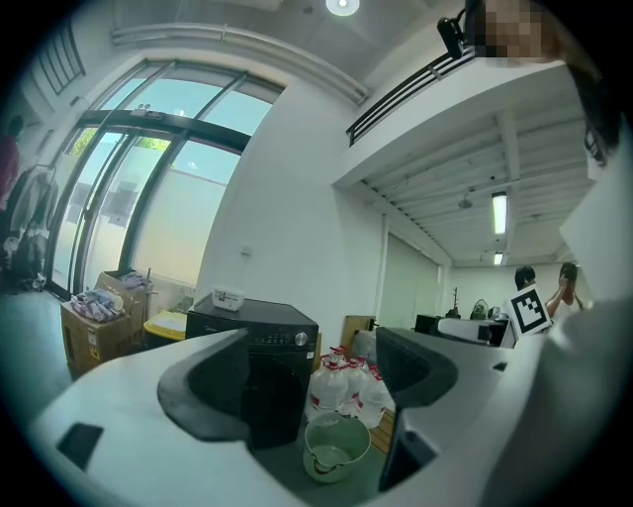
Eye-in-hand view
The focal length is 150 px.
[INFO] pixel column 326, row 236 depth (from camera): 1.78 m.
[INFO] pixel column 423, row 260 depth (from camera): 3.32 m.
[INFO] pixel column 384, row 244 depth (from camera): 2.27 m.
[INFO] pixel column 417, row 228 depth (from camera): 2.80 m.
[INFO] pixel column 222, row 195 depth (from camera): 1.53 m.
